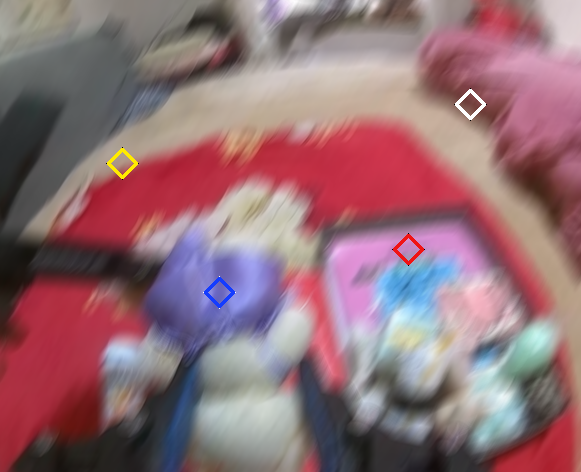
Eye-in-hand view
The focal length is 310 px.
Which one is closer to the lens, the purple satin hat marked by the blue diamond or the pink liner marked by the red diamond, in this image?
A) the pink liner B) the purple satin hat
B
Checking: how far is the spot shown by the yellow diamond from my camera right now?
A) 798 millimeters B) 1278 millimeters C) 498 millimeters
A
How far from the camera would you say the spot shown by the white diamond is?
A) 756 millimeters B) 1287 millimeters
A
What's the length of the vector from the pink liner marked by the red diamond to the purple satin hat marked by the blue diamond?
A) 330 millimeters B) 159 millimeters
A
